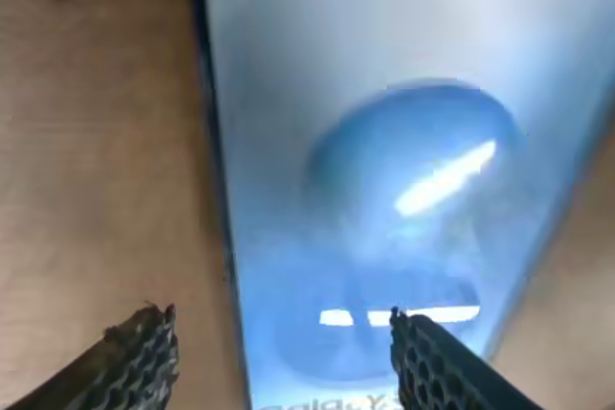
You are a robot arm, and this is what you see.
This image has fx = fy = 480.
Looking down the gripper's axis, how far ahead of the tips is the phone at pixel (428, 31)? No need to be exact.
0.01 m

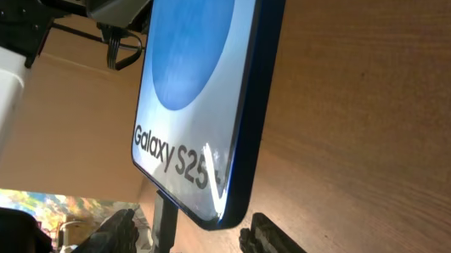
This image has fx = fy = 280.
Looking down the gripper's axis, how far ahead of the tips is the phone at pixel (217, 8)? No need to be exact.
0.01 m

